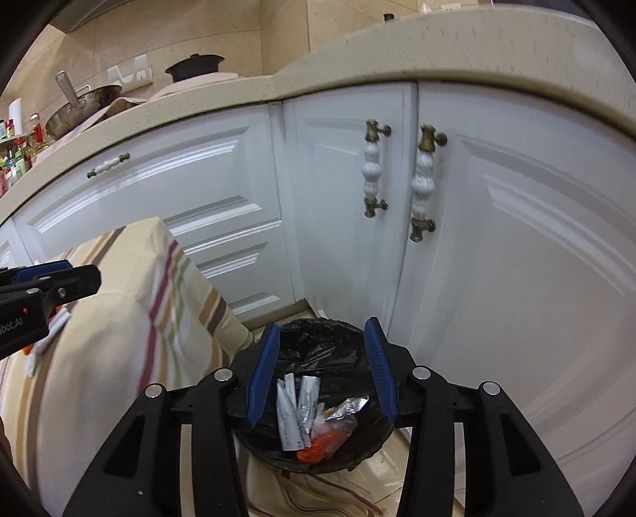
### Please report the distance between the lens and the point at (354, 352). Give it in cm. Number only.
41

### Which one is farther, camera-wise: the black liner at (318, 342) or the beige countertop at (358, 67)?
black liner

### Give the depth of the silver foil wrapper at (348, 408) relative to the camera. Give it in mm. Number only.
358

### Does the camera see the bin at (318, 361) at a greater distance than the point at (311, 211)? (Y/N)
N

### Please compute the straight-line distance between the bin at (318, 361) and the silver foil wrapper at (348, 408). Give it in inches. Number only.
4

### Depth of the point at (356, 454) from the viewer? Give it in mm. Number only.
264

